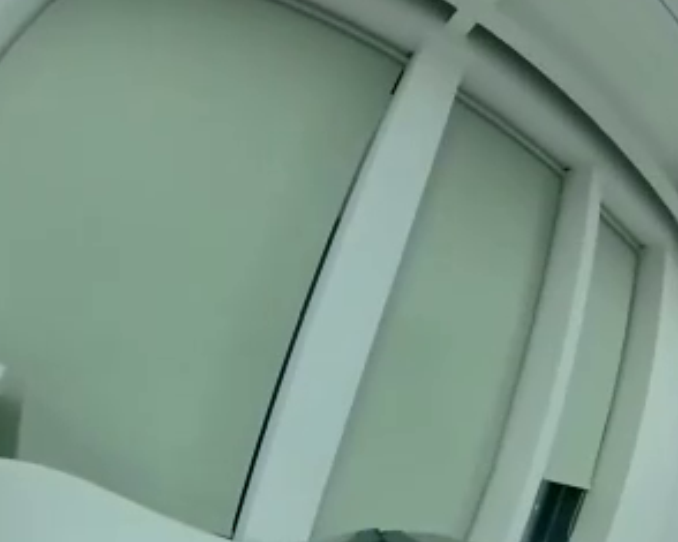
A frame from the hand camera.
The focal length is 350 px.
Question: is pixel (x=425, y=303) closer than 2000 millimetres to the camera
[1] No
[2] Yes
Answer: [2]

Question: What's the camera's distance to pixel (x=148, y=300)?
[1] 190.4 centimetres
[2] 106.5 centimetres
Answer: [2]

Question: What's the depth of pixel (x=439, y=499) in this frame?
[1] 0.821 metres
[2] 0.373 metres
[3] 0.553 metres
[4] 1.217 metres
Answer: [4]

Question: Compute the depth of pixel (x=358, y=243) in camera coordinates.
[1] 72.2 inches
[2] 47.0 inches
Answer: [2]

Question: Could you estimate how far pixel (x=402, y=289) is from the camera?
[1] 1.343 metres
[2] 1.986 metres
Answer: [1]

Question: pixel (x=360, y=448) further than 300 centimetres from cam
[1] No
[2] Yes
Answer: [1]

